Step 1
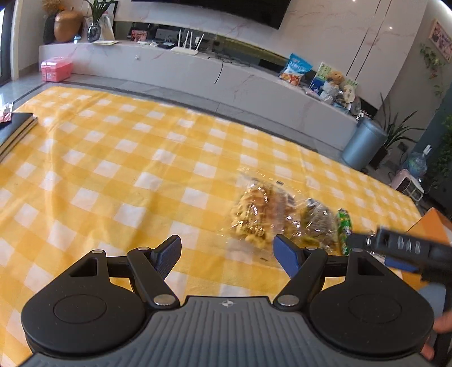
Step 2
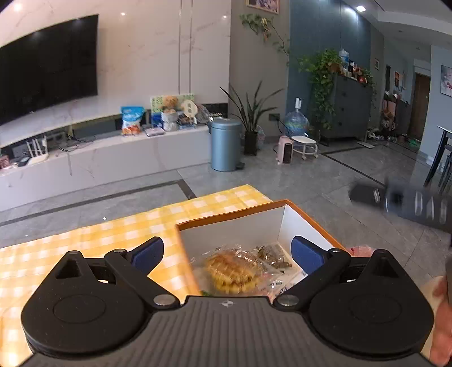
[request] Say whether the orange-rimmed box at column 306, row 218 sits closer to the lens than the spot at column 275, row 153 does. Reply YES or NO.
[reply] YES
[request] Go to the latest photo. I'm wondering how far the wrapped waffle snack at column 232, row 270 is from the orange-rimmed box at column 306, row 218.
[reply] 15.3cm
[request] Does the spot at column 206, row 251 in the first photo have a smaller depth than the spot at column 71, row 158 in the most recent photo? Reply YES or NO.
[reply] YES
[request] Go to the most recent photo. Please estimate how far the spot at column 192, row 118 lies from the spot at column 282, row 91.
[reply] 108.7cm
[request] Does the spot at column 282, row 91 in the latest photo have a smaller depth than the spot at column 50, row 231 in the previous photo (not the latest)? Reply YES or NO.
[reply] NO
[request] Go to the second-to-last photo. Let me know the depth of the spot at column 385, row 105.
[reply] 144.1cm
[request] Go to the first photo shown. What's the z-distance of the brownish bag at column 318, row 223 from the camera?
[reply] 25.2cm
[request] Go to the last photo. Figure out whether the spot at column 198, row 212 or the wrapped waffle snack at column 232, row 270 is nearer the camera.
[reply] The wrapped waffle snack at column 232, row 270
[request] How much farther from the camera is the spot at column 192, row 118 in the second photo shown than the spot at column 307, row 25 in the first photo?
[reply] 52.7cm
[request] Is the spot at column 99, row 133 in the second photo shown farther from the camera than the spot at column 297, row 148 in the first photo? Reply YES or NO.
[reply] YES
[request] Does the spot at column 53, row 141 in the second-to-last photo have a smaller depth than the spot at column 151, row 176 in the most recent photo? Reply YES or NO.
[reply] YES
